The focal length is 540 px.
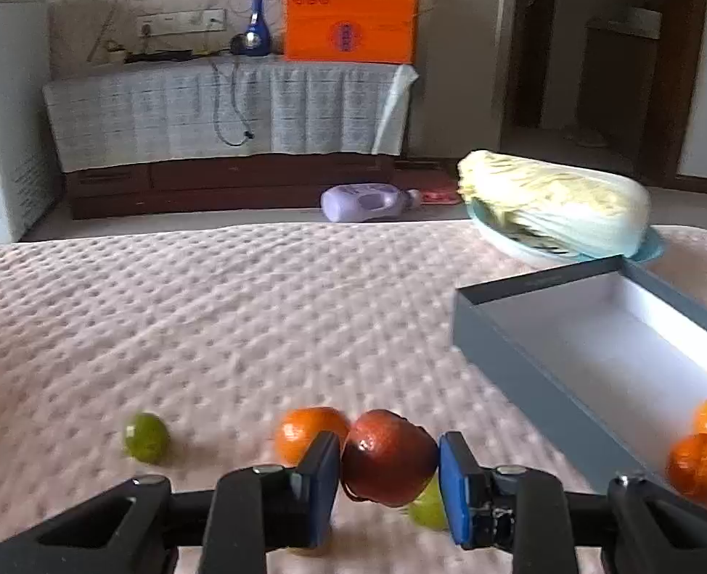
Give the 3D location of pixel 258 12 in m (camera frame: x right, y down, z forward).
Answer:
(-0.357, -0.997, 1.770)

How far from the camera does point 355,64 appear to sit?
1.630 m

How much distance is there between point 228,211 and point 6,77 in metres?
0.923

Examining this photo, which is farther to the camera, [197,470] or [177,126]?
[177,126]

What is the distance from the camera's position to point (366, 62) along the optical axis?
1659 millimetres

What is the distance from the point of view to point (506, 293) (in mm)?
378

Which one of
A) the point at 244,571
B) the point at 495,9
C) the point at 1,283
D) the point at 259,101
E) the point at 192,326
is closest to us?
the point at 244,571

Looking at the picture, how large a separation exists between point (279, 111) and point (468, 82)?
85.9 cm

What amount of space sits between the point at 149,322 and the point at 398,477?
0.300 meters

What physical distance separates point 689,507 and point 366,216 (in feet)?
5.511

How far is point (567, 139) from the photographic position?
10.162 ft

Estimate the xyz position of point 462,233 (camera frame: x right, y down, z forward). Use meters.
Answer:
(0.112, -0.056, 0.549)

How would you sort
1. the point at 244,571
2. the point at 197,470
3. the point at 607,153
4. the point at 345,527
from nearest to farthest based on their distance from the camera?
1. the point at 244,571
2. the point at 345,527
3. the point at 197,470
4. the point at 607,153

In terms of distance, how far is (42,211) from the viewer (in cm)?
177.7

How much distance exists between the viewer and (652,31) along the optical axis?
248.7 cm

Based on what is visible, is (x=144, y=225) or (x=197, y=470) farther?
(x=144, y=225)

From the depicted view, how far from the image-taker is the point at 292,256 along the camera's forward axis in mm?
491

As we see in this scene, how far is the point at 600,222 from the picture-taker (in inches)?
18.27

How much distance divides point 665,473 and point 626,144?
10.459 ft

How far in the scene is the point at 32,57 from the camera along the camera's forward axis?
1.578 metres

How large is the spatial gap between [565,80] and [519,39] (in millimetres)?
1484

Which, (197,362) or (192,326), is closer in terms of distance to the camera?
(197,362)

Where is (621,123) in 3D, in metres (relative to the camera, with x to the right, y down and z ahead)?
(1.630, -1.035, 2.948)
